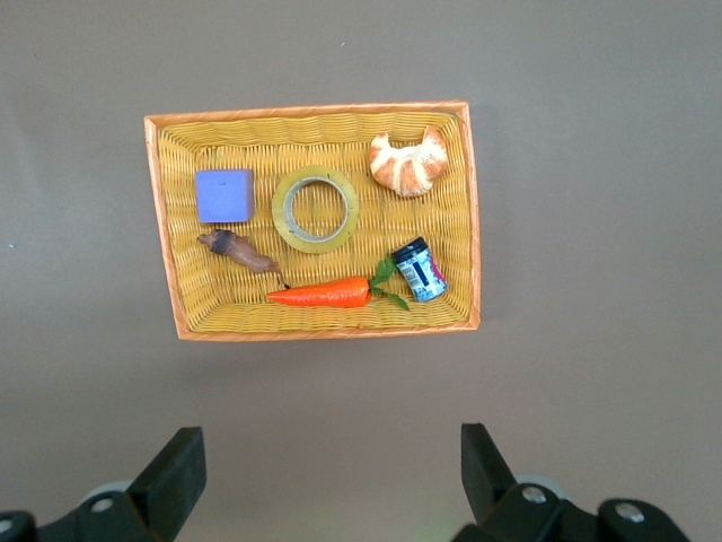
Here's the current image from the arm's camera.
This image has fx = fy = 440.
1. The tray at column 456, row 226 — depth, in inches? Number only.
22.8
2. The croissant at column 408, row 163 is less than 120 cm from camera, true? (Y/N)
Y.
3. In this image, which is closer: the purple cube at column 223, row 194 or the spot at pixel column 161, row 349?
purple cube at column 223, row 194
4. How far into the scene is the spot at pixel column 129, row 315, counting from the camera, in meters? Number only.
0.626
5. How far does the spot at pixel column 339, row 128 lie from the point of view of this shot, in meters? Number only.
0.552
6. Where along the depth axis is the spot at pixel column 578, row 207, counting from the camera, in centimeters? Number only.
60.1
